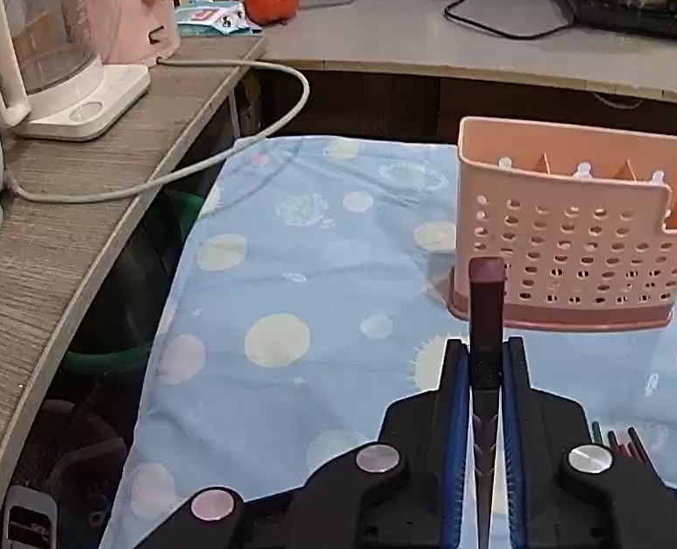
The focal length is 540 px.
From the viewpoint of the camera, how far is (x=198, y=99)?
22.61 inches

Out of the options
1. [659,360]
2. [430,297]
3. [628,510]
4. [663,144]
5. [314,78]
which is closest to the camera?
[628,510]

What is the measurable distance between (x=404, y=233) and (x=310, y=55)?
1.153 feet

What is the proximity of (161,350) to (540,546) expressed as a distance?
15.86 inches

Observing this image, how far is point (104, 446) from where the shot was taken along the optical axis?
1.809 ft

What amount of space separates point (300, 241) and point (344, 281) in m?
0.066

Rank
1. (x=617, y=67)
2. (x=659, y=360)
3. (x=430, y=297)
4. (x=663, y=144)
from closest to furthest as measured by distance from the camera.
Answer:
(x=663, y=144), (x=659, y=360), (x=430, y=297), (x=617, y=67)

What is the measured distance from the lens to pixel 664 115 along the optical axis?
2.433 feet

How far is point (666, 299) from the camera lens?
36.2 centimetres

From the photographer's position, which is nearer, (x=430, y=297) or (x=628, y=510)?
(x=628, y=510)

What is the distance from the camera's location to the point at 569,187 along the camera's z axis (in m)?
0.301

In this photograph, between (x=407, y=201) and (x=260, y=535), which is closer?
(x=260, y=535)

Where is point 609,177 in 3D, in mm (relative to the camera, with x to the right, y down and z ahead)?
(198, -71, 357)

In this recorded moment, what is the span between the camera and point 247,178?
557 mm

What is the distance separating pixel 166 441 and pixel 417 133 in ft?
2.192

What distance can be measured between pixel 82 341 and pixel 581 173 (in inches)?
23.81

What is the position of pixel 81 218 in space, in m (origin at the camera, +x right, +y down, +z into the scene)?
(-0.231, -0.042, 0.440)

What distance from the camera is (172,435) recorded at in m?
0.364

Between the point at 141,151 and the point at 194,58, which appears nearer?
the point at 141,151

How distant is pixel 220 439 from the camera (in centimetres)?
35.9

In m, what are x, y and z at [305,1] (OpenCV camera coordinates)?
(-0.075, -0.444, 0.816)

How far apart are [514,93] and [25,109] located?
0.678 meters

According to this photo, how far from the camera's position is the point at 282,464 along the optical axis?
343 millimetres
